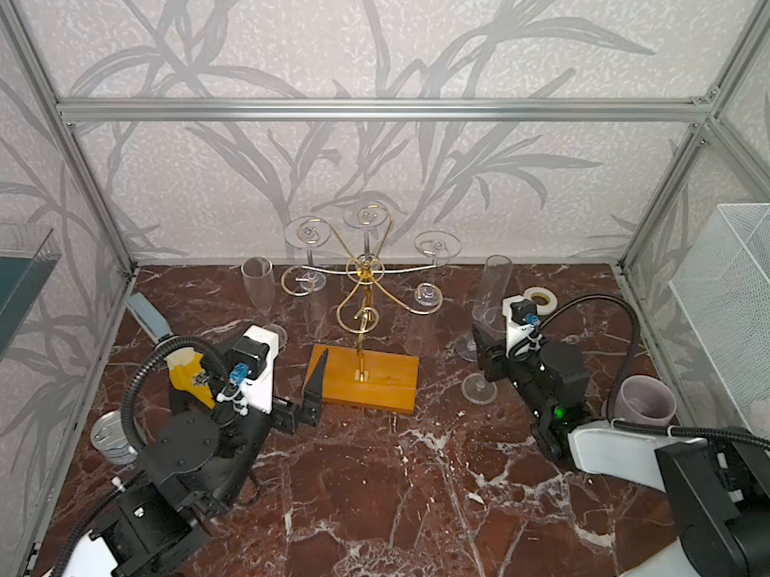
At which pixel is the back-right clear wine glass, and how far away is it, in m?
(437, 246), 0.802 m
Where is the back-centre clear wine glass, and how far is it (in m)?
(370, 217), 0.826 m
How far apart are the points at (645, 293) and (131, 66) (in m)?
1.180
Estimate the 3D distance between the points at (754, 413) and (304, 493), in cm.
69.4
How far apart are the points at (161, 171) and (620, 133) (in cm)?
92.5
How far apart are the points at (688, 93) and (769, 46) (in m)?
0.130
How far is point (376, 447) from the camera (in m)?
0.943
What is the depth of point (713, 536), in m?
0.461
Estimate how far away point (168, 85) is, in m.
0.951
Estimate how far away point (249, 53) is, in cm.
90.9
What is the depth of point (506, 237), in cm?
124.4
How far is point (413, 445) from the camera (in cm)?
94.9
